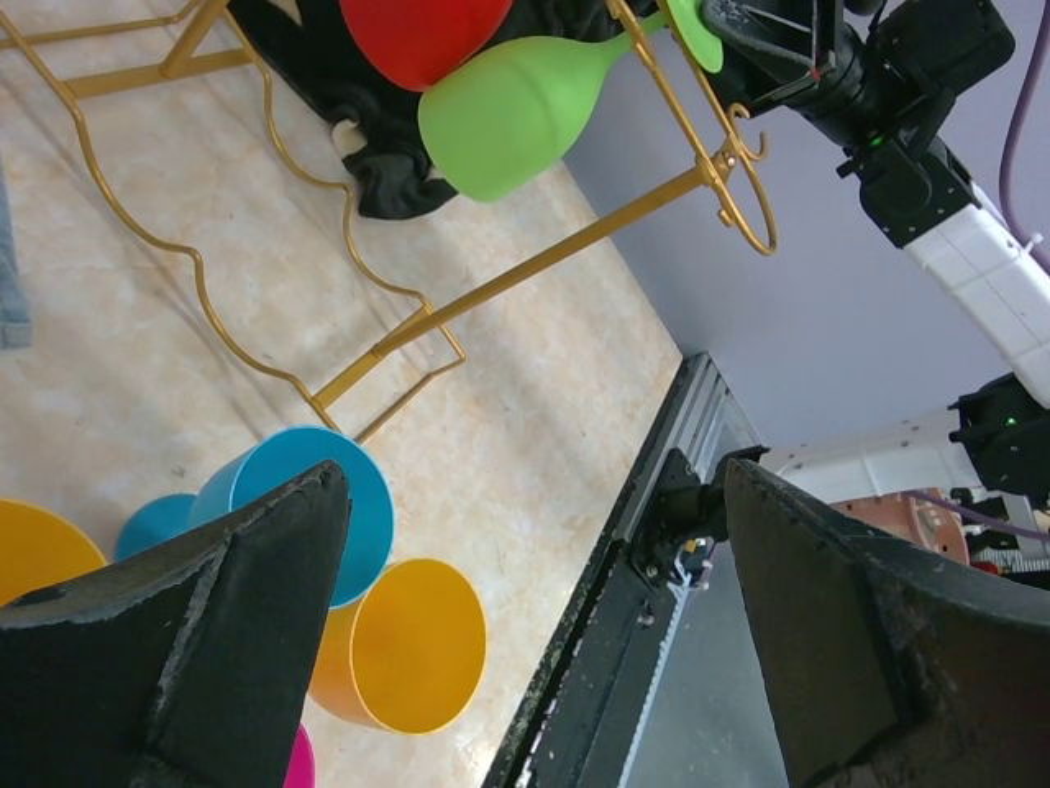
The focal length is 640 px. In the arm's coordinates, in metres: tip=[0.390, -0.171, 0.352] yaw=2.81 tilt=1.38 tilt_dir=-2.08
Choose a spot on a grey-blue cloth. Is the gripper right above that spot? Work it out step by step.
Grey-blue cloth: pixel (17, 335)
Going straight down, the gripper lands at: (161, 603)
Error right in the picture ≈ -0.108 m
Error up in the picture ≈ 0.118 m
Picture right, in the arm's axes = (cos(yaw), sin(yaw)) = (cos(2.81), sin(2.81)) = (-0.946, 0.326)
Picture up, in the arm's axes = (-sin(yaw), cos(yaw)) = (-0.326, -0.946)
Move = error right × picture right + error up × picture up = -0.108 × (-0.946, 0.326) + 0.118 × (-0.326, -0.946) = (0.064, -0.147) m
Goal = tip + move = (0.390, -0.171) + (0.064, -0.147) = (0.454, -0.318) m
Length of the move = √(0.064² + (-0.147)²) = 0.160 m
Lined up (within 0.02 m)? 0.160 ≥ 0.02, so no
